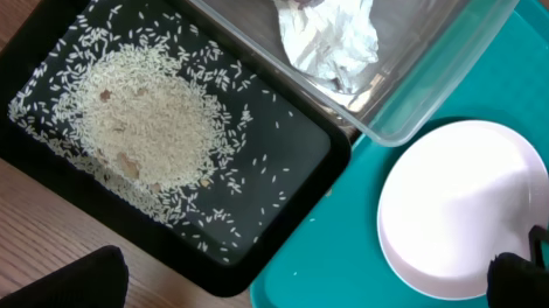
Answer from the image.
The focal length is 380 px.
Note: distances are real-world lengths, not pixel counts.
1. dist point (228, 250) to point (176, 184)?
0.082 m
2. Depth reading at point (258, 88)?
0.352 m
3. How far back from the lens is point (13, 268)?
0.378 m
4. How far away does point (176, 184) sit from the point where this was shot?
0.365 m
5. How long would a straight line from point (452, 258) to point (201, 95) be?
0.309 m
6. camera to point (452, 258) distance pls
0.395 m
